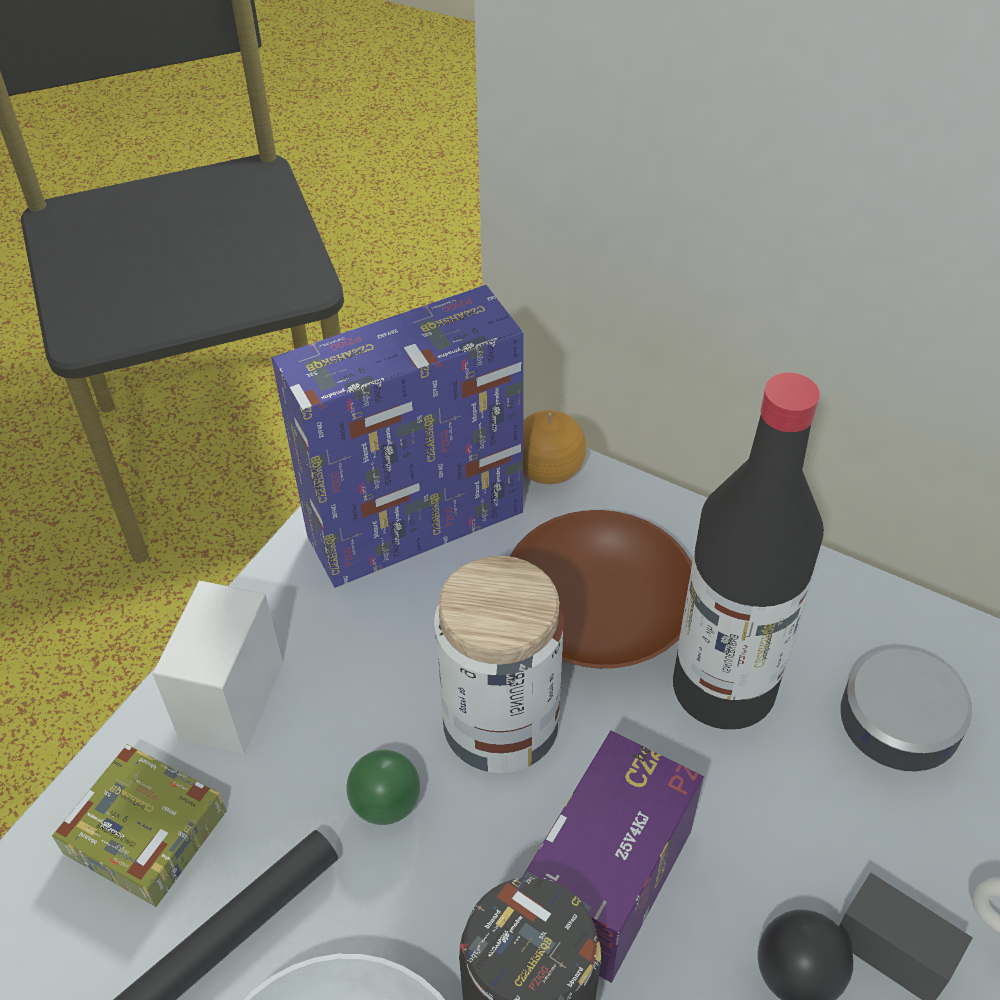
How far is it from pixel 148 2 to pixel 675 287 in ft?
3.807

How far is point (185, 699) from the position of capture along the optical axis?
0.855 m

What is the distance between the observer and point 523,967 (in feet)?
2.193

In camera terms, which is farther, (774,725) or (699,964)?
(774,725)

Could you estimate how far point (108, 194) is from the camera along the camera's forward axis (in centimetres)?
206.1

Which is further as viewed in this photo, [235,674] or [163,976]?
[235,674]

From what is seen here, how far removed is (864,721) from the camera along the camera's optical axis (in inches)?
34.32

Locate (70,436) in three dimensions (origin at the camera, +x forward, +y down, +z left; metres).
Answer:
(2.345, -0.117, 0.794)

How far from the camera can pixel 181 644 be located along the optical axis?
85.3 centimetres

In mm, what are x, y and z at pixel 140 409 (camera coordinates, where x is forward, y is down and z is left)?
(2388, -170, 677)

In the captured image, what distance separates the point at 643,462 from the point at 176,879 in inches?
24.93

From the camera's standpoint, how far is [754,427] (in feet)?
3.800

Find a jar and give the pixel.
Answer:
(499, 663)

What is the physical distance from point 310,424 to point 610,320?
40.0 centimetres

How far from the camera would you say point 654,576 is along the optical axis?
3.229 ft

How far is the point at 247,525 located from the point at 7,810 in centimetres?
60.6

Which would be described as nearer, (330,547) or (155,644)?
(330,547)

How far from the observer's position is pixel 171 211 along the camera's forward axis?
203.0cm
